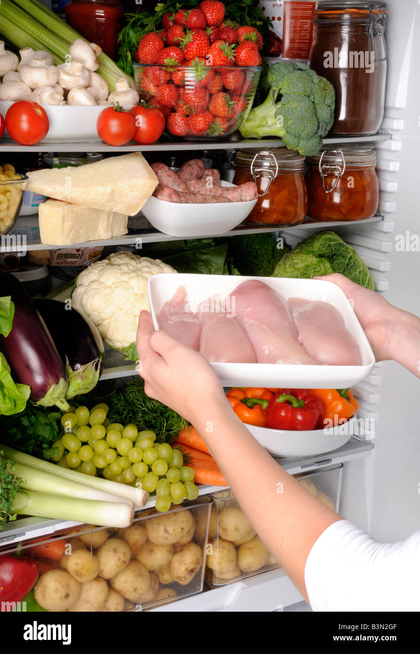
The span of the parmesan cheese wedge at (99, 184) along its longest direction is 0.18 metres.
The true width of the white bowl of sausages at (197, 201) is 0.16 metres.
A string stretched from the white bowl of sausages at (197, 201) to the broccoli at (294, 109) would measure 0.20 metres.
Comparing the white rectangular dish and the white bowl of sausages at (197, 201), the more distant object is the white bowl of sausages.
